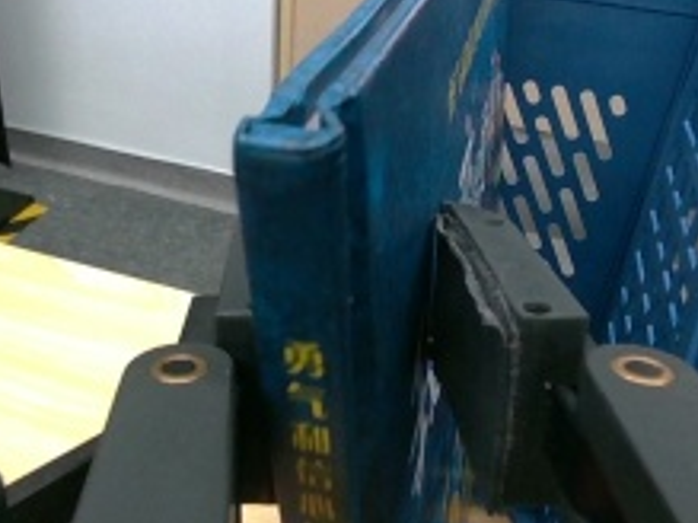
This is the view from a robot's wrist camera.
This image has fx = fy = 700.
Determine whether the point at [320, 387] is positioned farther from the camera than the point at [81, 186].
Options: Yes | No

No

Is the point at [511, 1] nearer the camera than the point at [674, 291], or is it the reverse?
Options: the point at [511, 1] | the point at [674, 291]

the point at [674, 291]

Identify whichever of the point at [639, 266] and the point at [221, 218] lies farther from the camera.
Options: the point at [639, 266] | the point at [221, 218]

the point at [221, 218]

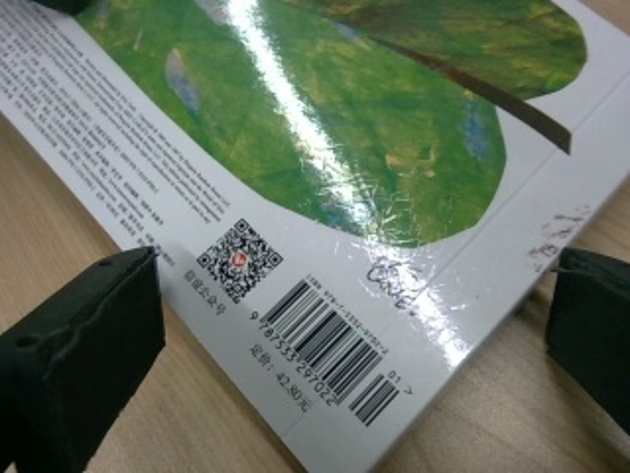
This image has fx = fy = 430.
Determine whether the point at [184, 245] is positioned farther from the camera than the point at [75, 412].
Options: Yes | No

Yes

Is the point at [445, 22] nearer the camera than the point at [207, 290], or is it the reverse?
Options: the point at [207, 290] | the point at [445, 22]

the point at [207, 290]

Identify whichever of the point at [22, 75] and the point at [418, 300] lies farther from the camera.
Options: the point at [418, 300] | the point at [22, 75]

the point at [22, 75]

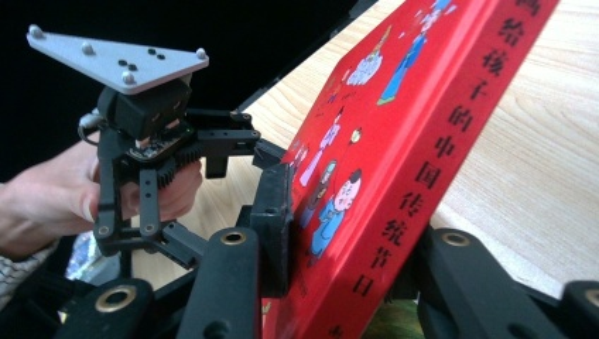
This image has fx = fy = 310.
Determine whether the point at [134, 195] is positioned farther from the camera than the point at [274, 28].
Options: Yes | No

No

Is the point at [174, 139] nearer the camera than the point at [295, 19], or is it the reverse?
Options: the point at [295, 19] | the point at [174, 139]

the point at [174, 139]

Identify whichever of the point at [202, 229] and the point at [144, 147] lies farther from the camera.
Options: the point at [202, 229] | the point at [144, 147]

the point at [202, 229]

